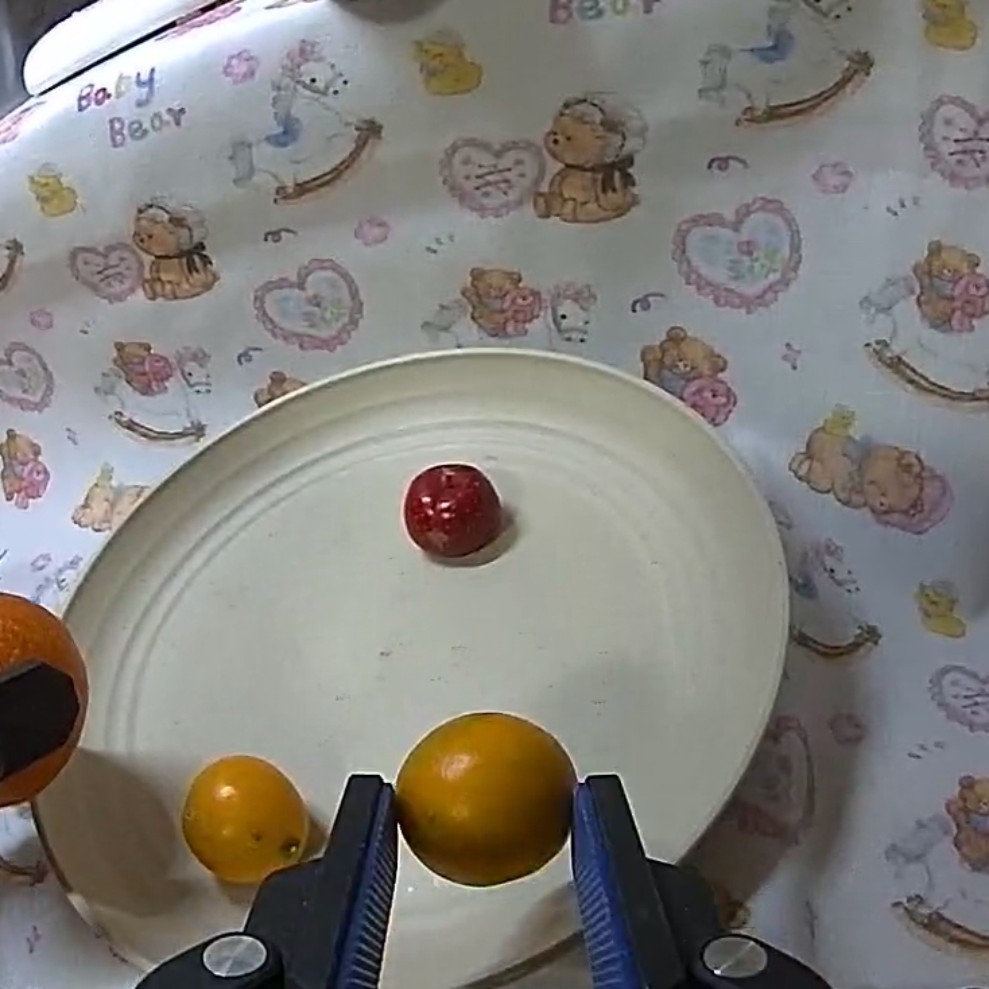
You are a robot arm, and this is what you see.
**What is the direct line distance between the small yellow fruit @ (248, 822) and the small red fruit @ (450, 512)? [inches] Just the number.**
3.8

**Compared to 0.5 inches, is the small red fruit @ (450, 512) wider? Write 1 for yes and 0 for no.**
1

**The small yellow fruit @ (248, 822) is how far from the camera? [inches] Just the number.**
6.3

